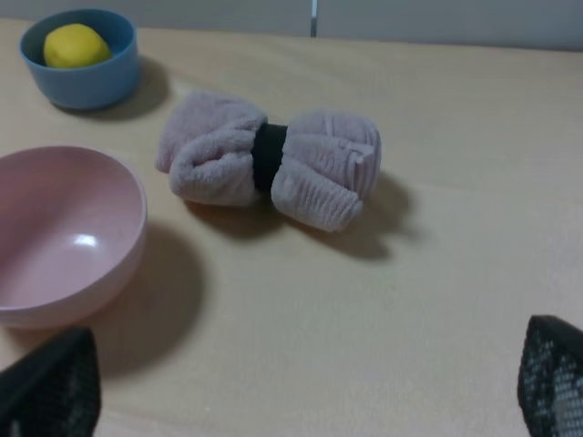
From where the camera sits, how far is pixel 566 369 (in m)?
0.098

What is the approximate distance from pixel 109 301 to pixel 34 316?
0.255ft

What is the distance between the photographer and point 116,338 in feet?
0.349

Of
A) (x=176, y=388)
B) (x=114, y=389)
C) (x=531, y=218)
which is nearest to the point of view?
(x=114, y=389)

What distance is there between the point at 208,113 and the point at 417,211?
0.203 metres

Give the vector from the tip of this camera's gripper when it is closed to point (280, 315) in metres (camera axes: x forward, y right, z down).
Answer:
(0.305, -0.013, 0.044)

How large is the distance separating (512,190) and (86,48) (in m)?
0.430

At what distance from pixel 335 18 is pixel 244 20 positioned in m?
0.110

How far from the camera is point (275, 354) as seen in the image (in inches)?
15.90

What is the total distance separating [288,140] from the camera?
448 millimetres

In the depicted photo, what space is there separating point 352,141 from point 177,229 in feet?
0.550

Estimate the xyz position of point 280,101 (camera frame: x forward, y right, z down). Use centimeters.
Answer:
(59.4, -1.4, -12.6)

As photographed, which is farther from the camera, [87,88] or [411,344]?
[87,88]

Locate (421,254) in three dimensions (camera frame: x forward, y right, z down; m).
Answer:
(0.466, 0.107, 0.030)

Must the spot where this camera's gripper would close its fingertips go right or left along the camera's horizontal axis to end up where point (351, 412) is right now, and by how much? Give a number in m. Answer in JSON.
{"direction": "right", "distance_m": 0.036}

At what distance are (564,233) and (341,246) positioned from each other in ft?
0.637

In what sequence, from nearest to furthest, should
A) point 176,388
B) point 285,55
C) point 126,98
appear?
point 176,388 < point 126,98 < point 285,55

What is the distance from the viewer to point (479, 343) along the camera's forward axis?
1.354ft

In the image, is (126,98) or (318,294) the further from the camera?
(126,98)

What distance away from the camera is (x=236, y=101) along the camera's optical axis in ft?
1.566

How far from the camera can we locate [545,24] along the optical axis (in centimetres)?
65.0

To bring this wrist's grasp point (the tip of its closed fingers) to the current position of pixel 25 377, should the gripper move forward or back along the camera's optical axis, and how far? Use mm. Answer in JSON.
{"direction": "back", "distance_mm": 35}

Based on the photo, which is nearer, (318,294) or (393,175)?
(318,294)

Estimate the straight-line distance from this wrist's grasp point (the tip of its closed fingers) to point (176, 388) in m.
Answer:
0.292

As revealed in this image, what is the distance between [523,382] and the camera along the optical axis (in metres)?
0.110

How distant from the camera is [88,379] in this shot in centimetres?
9.4

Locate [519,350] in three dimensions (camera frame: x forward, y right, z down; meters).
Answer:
(0.112, 0.045, 0.026)
